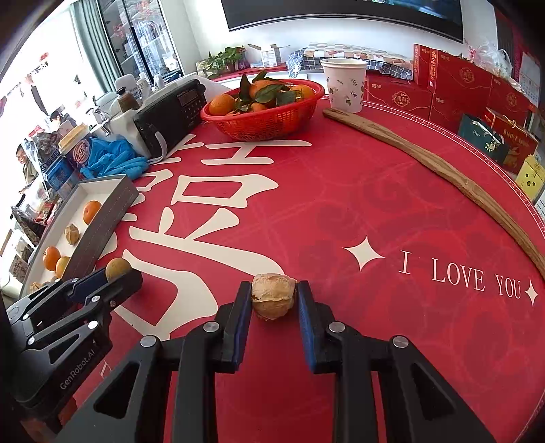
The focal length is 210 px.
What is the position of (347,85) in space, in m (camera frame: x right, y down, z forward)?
(0.103, -0.209, 0.230)

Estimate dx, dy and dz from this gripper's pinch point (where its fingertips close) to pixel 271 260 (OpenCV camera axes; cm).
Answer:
(-0.3, -1.7, 1.7)

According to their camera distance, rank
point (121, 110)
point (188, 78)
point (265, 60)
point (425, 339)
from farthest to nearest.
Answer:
1. point (265, 60)
2. point (188, 78)
3. point (121, 110)
4. point (425, 339)

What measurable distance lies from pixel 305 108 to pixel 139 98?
26.7 cm

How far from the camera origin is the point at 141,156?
288 millimetres

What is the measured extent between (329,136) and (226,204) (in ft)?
0.50

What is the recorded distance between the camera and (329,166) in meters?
0.20

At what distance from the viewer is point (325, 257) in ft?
0.46

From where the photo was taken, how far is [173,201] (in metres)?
0.21

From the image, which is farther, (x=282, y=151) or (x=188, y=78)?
(x=188, y=78)

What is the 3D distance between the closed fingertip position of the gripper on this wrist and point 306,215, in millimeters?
66

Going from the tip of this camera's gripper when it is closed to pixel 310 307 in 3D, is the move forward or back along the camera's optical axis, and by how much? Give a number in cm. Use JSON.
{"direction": "back", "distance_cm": 3.9}

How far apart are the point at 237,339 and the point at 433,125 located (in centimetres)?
37.9

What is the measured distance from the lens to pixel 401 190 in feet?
0.54

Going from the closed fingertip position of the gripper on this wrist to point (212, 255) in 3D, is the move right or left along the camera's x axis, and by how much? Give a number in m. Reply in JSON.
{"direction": "left", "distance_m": 0.050}

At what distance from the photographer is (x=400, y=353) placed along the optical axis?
57 millimetres

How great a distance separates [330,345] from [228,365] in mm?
39

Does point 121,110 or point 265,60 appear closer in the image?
point 121,110

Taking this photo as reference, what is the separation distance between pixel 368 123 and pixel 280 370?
0.28 metres

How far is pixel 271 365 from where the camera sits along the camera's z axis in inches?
4.09

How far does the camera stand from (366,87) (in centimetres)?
91.8

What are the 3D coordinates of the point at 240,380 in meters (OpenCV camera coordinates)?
(-0.020, 0.086, 0.100)

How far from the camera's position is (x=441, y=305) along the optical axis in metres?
0.10

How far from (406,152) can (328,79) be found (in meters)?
0.16

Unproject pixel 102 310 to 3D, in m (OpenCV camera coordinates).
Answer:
(-0.107, 0.048, 0.091)

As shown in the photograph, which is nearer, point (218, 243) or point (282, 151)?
point (218, 243)

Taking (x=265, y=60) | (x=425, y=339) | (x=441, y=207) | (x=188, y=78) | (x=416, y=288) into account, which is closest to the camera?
(x=425, y=339)
